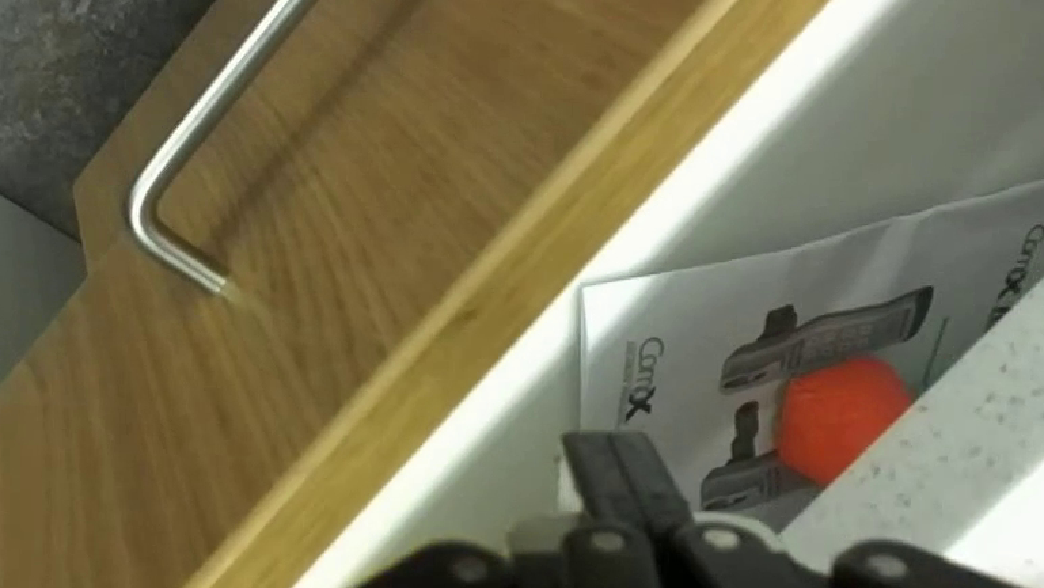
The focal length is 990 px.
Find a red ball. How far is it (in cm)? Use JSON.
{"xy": [849, 398], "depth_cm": 38.1}
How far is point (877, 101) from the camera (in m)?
0.33
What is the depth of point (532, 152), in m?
0.17
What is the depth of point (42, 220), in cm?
108.4
